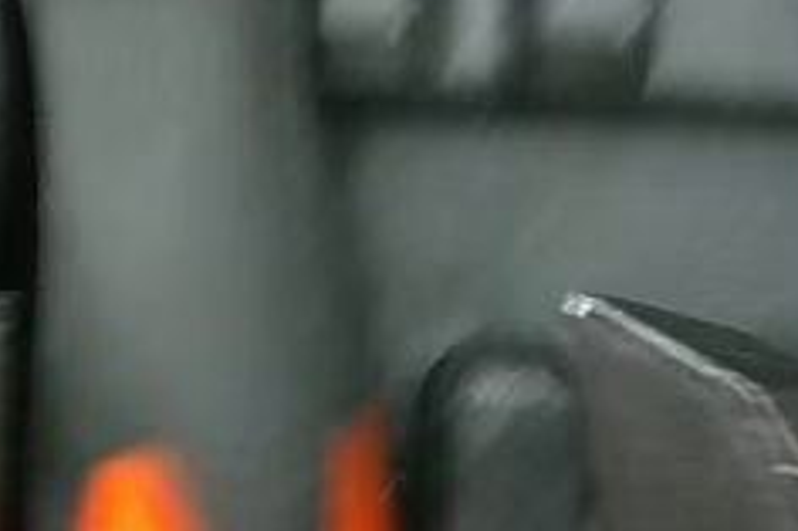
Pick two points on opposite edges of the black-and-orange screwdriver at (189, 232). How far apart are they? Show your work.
Physical span ≈ 1.9 cm
Endpoints: (43, 242), (337, 223)
Span in the image = √((337 − 43)² + (242 − 223)²) = 295 px
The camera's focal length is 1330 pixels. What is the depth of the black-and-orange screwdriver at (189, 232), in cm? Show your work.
Depth = focal length × physical span / span in the image = 1330 × 1.9 / 295 = 8.6 cm
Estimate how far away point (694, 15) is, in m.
0.10
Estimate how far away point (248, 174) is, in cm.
8.2
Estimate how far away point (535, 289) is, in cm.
10.4
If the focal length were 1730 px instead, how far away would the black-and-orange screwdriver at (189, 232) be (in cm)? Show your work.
Depth = focal length × physical span / span in the image = 1730 × 1.9 / 295 = 11.1 cm
